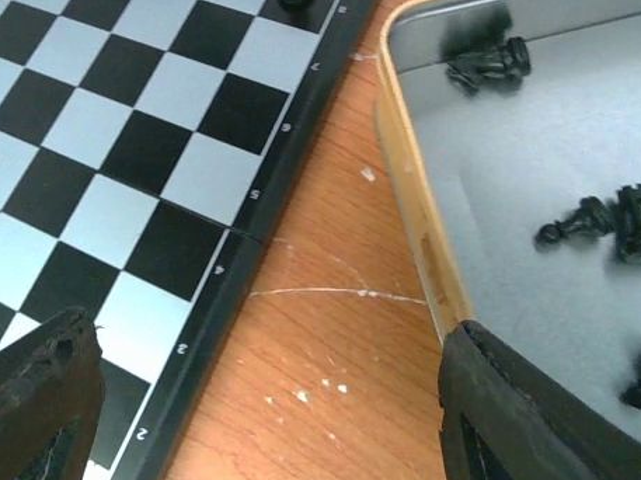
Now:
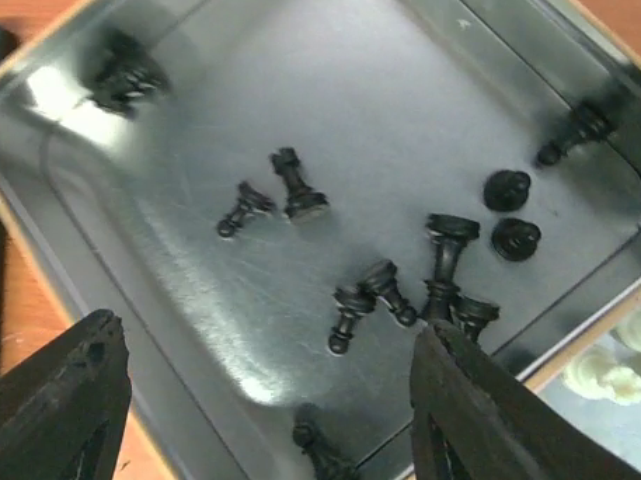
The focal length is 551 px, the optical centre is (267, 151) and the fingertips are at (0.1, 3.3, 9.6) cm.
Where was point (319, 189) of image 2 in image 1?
out of view
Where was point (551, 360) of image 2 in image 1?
out of view
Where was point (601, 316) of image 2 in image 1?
out of view
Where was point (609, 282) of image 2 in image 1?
out of view
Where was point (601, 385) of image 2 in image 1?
out of view
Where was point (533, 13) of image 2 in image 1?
out of view
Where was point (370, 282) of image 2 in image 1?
out of view
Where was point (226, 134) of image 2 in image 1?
[569, 148]
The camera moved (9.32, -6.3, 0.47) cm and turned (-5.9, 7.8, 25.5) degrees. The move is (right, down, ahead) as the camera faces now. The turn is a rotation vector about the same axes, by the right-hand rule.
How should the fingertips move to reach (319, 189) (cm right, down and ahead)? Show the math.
Match in image 1: out of view, so can't triangulate
Depth: about 22.0 cm
Right of the camera = (x - centre x) * depth / focal length = (319 - 267) * 22.0 / 551 = 2.1 cm
Down from the camera = (y - centre y) * depth / focal length = (189 - 151) * 22.0 / 551 = 1.5 cm
From the fingertips = (right, down, depth) - fingertips = (2.1, 1.5, 22.0) - (0.1, 3.3, 9.6) = (2.0, -1.8, 12.4) cm
Would the fingertips close on that exact spot? no
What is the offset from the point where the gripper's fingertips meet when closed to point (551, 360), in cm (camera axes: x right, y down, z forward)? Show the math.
Match in image 1: out of view, so can't triangulate
Depth: about 14.9 cm
Right of the camera = (x - centre x) * depth / focal length = (551 - 267) * 14.9 / 551 = 7.7 cm
Down from the camera = (y - centre y) * depth / focal length = (360 - 151) * 14.9 / 551 = 5.7 cm
From the fingertips = (right, down, depth) - fingertips = (7.7, 5.7, 14.9) - (0.1, 3.3, 9.6) = (7.6, 2.4, 5.3) cm
Would the fingertips close on that exact spot? no
